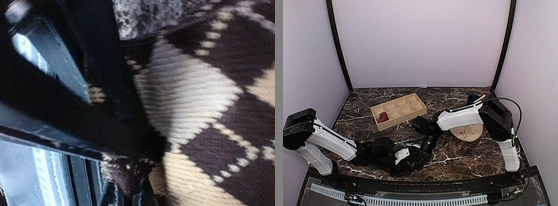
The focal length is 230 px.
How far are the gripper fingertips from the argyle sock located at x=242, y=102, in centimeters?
4.9
